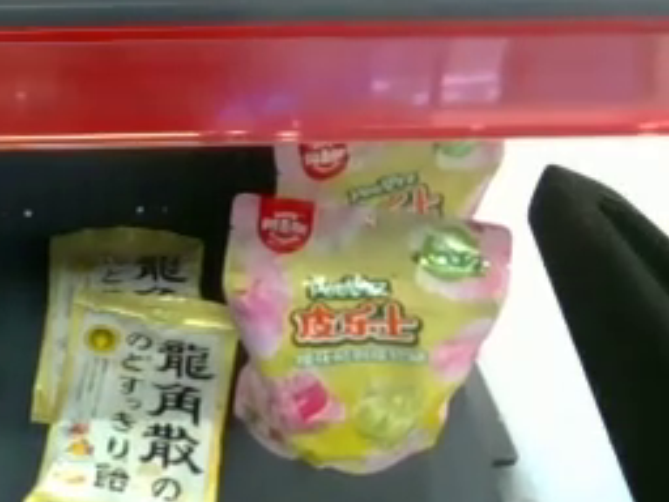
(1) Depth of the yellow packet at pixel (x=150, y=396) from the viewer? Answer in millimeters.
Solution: 615
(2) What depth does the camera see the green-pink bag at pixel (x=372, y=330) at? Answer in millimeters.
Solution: 565
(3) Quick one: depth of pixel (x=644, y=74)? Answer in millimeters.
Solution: 310
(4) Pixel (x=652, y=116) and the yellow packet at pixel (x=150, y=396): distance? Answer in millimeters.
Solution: 406
